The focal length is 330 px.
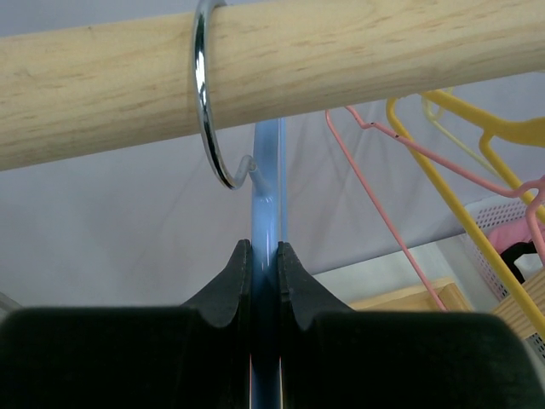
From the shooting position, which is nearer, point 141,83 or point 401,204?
point 141,83

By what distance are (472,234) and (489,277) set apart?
1.457 feet

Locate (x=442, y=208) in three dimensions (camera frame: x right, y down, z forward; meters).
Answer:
(0.315, 0.001, 0.617)

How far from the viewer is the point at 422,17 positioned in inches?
3.05

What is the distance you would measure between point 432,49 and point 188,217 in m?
0.396

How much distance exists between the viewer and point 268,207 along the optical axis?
136mm

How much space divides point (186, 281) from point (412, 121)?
42.5 cm

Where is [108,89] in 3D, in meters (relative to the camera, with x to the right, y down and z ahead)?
(-0.035, -0.025, 0.070)

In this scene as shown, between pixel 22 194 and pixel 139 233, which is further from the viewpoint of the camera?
pixel 139 233

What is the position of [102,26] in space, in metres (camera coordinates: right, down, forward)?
(-0.038, -0.040, 0.073)

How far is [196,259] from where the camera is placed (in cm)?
51.8

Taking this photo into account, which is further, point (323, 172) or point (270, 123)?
point (323, 172)

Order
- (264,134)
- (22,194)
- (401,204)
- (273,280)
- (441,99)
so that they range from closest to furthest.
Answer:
(273,280), (264,134), (441,99), (22,194), (401,204)

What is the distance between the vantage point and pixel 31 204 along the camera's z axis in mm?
357

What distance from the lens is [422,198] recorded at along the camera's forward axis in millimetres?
574

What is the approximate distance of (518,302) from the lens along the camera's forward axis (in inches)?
9.73

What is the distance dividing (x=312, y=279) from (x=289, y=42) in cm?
6.4

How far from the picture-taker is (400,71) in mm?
82

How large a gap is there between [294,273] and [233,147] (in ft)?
0.952

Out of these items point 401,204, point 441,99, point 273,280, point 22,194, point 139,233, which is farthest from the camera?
point 401,204

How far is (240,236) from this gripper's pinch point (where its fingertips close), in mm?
360

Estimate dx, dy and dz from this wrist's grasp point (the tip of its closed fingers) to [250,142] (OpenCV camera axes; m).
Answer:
(-0.024, -0.093, 0.227)

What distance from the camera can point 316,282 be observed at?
9.7 centimetres

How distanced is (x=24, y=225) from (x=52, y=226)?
0.089ft

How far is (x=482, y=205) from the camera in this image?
631 millimetres

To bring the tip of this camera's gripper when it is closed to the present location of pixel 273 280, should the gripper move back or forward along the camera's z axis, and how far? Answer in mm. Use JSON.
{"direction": "back", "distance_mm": 28}

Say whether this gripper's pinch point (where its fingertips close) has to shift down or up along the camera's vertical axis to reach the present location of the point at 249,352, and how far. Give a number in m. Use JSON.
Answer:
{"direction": "down", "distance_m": 0.025}
